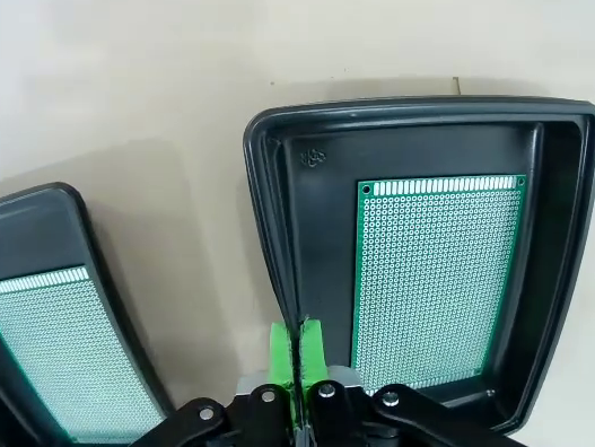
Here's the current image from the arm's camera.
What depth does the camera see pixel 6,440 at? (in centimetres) Around 17.6 centimetres.
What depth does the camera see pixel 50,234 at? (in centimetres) Around 15.1 centimetres.
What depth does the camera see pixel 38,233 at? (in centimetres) Around 15.0 centimetres.
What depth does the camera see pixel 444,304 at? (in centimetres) Around 17.8 centimetres.
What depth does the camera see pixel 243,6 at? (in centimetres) Around 12.8 centimetres.
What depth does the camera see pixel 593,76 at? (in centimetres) Around 14.7 centimetres.
